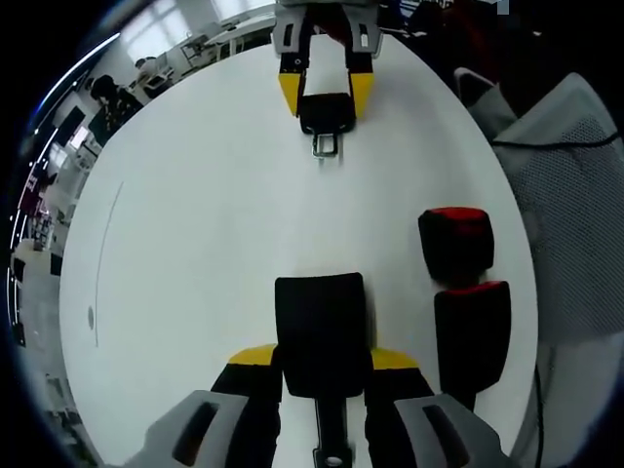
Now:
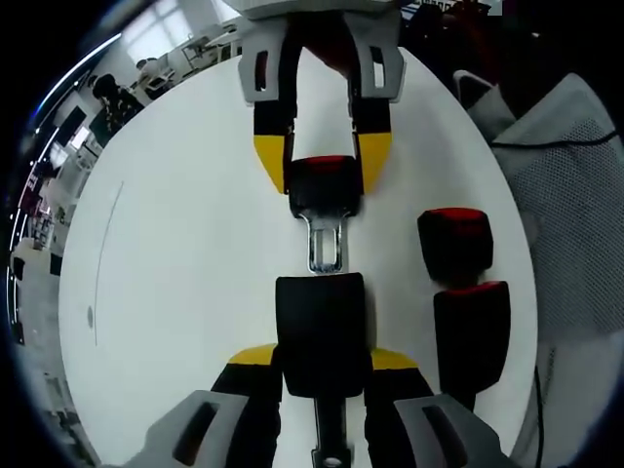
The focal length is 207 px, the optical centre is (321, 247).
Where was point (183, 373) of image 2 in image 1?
[183, 373]
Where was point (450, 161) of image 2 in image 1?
[451, 159]
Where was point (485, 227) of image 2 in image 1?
[486, 227]
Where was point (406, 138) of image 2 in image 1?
[406, 136]
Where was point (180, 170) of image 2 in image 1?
[179, 168]
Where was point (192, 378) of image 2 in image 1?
[192, 378]
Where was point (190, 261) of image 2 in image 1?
[189, 261]
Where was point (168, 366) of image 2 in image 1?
[168, 366]
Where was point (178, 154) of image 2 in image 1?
[177, 152]
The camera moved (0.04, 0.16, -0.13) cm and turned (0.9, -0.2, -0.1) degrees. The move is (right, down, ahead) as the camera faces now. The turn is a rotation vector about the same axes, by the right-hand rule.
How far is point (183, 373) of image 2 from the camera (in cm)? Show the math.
Match in image 1: (183, 373)
Lens distortion: too large to triangulate
Depth by eye ~ 12.6 cm
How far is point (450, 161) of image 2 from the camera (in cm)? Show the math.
Match in image 1: (451, 159)
Lens distortion: too large to triangulate
Depth by eye ~ 15.2 cm
